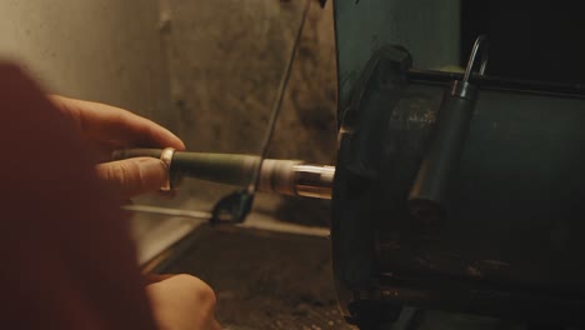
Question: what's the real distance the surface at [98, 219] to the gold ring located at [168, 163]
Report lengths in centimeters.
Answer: About 15.5 centimeters

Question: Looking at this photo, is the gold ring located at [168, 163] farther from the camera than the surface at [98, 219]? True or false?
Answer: True

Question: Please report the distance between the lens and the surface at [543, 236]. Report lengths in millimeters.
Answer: About 357 millimeters

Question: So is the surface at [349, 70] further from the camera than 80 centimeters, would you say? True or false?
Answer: False

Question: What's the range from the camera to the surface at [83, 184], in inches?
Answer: About 10.3 inches

